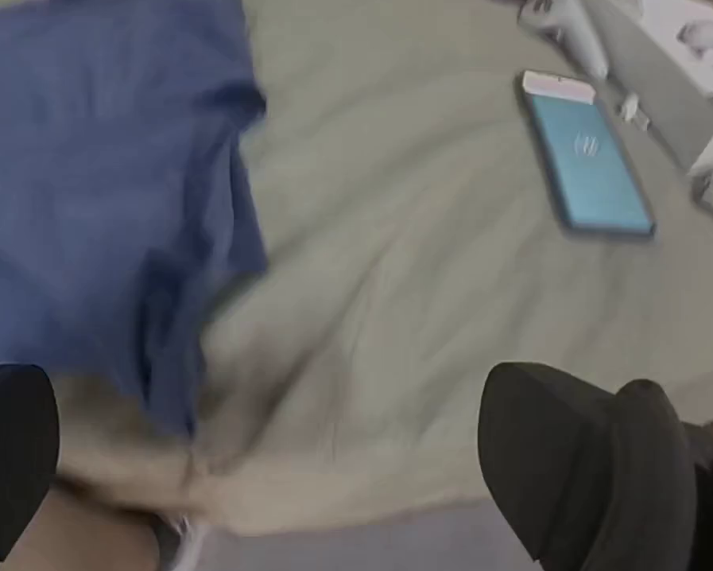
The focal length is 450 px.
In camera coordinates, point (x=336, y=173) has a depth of 265 millimeters.
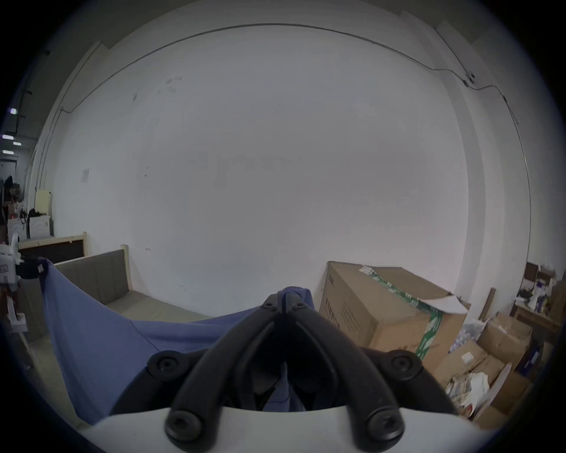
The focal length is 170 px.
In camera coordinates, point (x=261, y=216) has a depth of 944 millimeters.
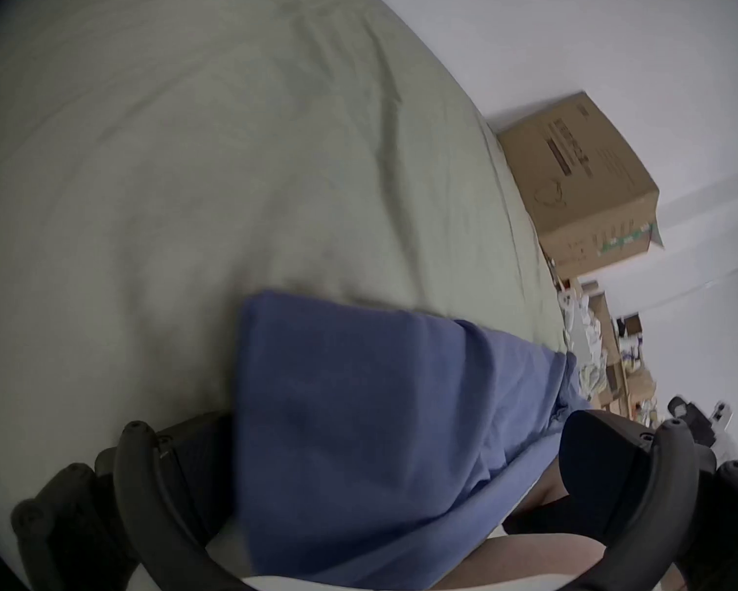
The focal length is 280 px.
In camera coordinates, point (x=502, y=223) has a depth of 476 millimeters.
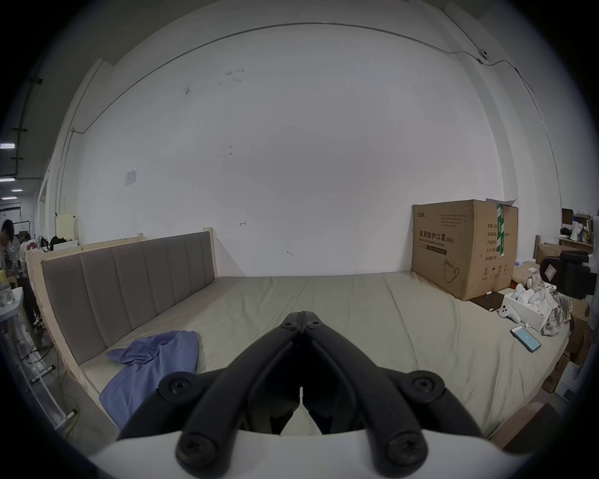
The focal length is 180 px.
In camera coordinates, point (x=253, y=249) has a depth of 1247 millimeters.
